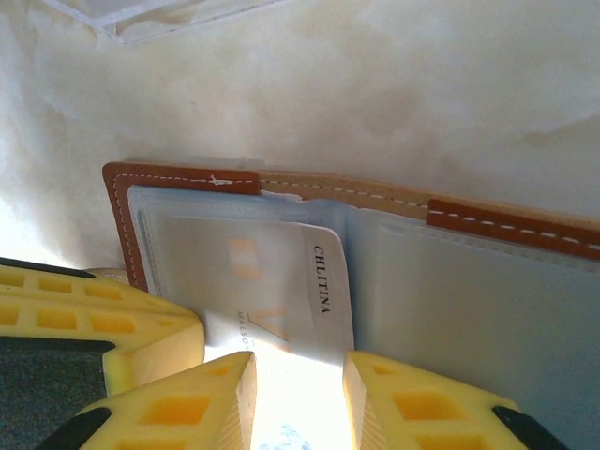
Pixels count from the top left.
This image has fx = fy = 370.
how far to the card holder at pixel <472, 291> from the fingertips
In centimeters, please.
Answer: Something like 4.5 centimeters.
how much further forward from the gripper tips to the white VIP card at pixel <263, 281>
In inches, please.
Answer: 0.5 inches or so.
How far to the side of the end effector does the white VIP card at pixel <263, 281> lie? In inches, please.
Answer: My estimate is 0.4 inches left.
